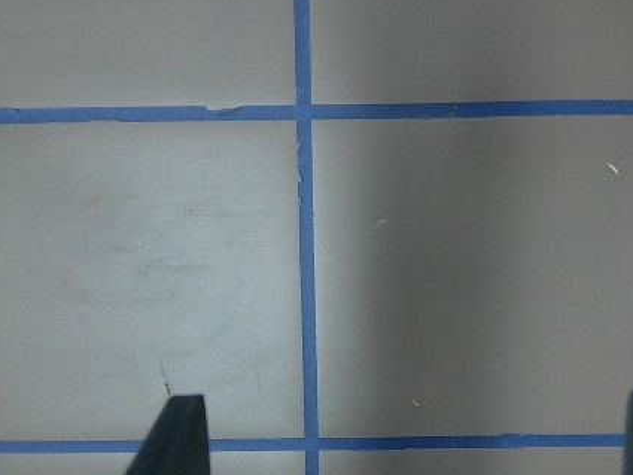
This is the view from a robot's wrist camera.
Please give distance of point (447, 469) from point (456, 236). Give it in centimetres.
Straight line: 17.4 centimeters.

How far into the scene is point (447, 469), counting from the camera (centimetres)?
Somewhere near 50.1 centimeters.

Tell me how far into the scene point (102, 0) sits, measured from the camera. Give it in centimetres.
About 45.2 centimeters.

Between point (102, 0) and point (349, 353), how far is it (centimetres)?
~28.3 centimeters

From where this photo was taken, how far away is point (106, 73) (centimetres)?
Maybe 46.1 centimeters.

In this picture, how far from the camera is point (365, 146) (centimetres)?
Estimated at 45.8 centimeters.

